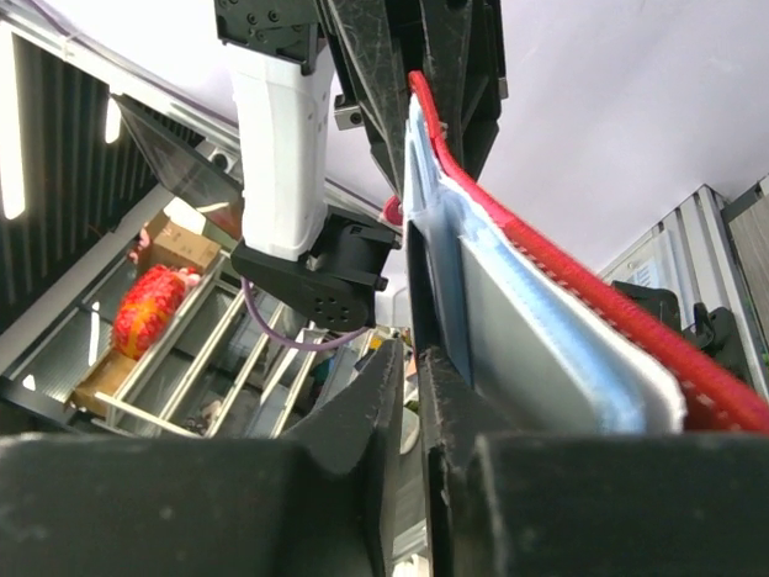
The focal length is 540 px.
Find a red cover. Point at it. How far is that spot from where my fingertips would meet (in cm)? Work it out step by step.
Where the fingertips would meet: pixel (407, 352), depth ~ 14.9 cm
Red cover: pixel (154, 296), depth ~ 370.0 cm
Forward = object depth - fingertip depth = 370.0 - 14.9 = 355.1 cm
Right of the fingertips ~ -183.7 cm
Down from the fingertips ~ 4.4 cm
Straight-line distance = sqrt(forward**2 + right**2 + down**2) = sqrt(355.1**2 + (-183.7)**2 + 4.4**2) = 399.8 cm
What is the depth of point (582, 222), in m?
0.765
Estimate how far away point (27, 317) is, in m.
3.673
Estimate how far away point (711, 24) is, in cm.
55.3
